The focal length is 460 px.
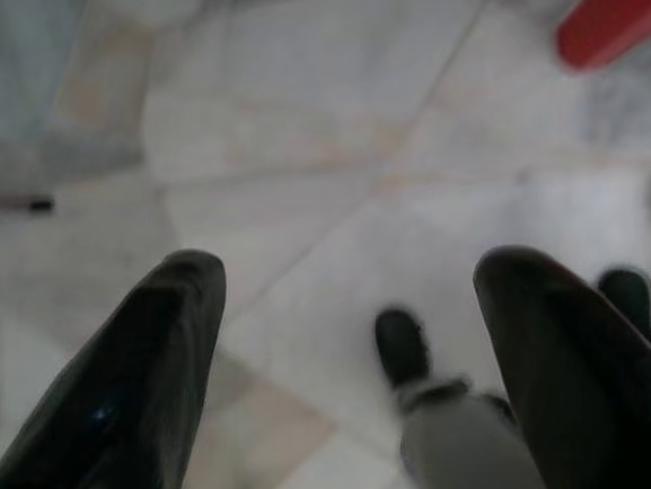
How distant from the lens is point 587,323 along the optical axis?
6.8cm

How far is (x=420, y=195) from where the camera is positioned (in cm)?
64.2

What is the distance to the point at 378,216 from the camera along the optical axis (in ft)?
2.128

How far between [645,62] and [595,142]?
4.80 inches

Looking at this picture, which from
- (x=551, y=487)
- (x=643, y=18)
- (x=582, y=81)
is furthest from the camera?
(x=582, y=81)

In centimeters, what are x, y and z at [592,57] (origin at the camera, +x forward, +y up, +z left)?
(57.4, 23.7, -33.8)

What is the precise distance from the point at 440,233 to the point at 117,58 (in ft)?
1.873

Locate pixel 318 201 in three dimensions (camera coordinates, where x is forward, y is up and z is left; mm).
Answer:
(655, 62, 9)

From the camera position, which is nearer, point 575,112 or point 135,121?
point 575,112

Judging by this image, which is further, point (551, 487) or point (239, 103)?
point (239, 103)

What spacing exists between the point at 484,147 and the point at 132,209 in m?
0.522

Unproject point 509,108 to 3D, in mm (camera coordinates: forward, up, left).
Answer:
(626, 187, -253)

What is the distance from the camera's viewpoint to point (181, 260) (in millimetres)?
88

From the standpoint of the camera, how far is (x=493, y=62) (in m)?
0.625

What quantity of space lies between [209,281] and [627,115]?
27.67 inches

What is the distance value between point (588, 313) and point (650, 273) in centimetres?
68.1

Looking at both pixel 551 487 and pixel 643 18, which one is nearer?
pixel 551 487

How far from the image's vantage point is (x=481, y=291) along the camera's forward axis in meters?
0.100

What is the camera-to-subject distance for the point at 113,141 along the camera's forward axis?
0.702 m

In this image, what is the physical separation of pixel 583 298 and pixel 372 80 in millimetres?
617

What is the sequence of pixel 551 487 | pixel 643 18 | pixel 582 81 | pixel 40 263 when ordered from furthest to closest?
pixel 40 263 > pixel 582 81 > pixel 643 18 > pixel 551 487

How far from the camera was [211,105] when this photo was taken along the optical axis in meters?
0.667

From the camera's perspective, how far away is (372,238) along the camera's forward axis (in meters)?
0.650
